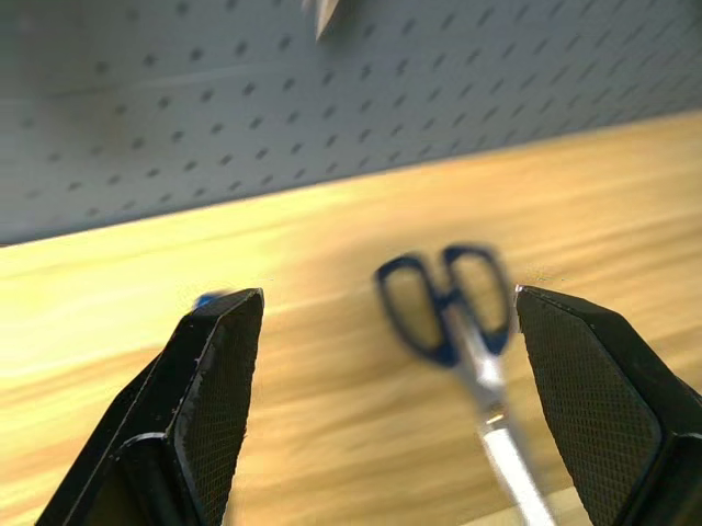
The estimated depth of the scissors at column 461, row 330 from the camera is 26 cm.
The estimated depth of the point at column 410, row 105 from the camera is 32 cm.
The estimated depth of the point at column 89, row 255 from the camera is 29 cm.
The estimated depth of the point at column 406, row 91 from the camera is 31 cm.
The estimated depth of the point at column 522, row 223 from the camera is 31 cm.
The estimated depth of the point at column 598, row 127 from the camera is 40 cm.
